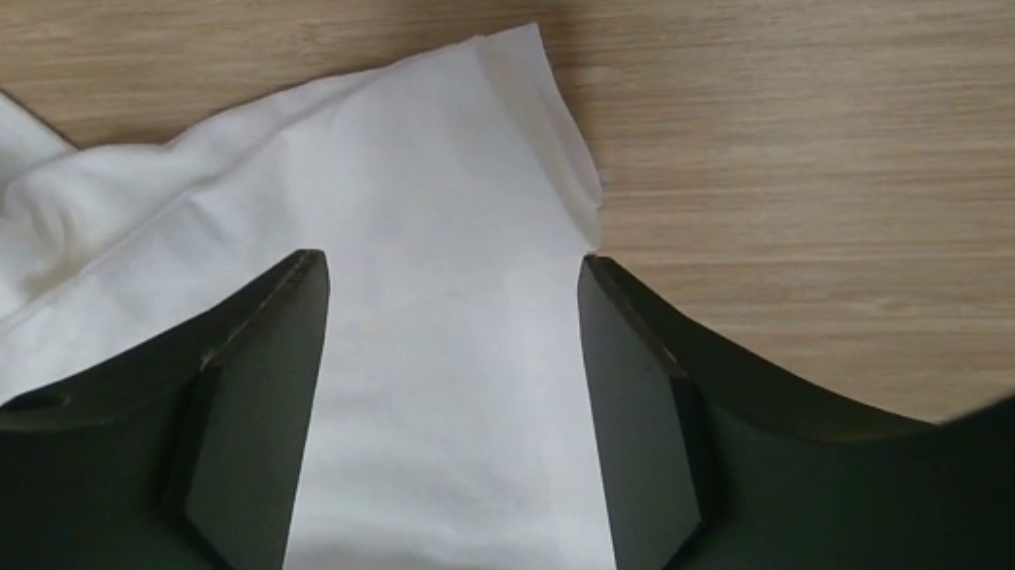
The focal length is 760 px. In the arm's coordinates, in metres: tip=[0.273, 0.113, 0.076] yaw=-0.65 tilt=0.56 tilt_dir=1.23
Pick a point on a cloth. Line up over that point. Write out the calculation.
Cloth: pixel (6, 257)
Going straight down, the gripper lands at: (488, 179)
Error right in the picture ≈ -0.131 m
Error up in the picture ≈ -0.026 m
Picture right, in the arm's axes = (cos(yaw), sin(yaw)) = (cos(-0.65), sin(-0.65)) = (0.796, -0.605)
Picture up, in the arm's axes = (-sin(yaw), cos(yaw)) = (0.605, 0.796)
Move = error right × picture right + error up × picture up = -0.131 × (0.796, -0.605) + (-0.026) × (0.605, 0.796) = (-0.120, 0.059) m
Goal = tip + move = (0.273, 0.113) + (-0.120, 0.059) = (0.153, 0.172) m
Length of the move = √((-0.120)² + 0.059²) = 0.134 m
Lined up before moving (within 0.02 m)? 0.134 ≥ 0.02, so no
